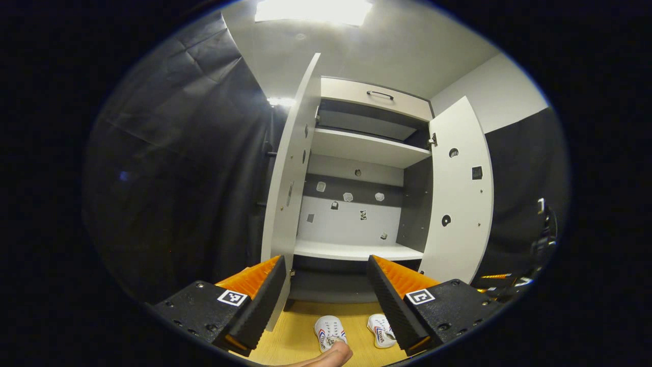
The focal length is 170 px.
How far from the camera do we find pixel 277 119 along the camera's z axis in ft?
3.922

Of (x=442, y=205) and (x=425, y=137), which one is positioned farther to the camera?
(x=425, y=137)

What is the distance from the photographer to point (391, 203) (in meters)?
0.713

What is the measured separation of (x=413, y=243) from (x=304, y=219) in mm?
474

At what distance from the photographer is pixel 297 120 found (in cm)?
25.1

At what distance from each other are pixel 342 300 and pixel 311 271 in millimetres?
252

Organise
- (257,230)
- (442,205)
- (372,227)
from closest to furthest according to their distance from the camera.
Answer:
(442,205)
(372,227)
(257,230)

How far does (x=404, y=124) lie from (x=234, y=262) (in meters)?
1.180

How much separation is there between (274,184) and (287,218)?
101mm

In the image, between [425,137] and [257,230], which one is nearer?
[425,137]

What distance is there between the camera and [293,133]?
0.239 meters

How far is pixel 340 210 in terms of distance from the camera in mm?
711

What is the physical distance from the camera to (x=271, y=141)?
1154 millimetres

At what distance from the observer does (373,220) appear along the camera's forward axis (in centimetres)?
70.0

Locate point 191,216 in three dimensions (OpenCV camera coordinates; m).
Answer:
(-0.558, 0.152, 0.488)

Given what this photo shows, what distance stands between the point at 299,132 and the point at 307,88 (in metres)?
0.107

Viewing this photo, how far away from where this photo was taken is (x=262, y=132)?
1.088 metres

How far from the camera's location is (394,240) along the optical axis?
0.679 metres

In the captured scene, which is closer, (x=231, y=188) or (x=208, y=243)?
(x=208, y=243)

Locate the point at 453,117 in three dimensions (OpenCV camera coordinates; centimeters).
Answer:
(42.7, -25.4, 37.0)

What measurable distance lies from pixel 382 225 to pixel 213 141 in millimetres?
899

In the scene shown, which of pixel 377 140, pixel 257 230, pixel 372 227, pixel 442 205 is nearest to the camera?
pixel 442 205

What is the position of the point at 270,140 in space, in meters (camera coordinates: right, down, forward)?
(-0.420, -0.377, 1.151)
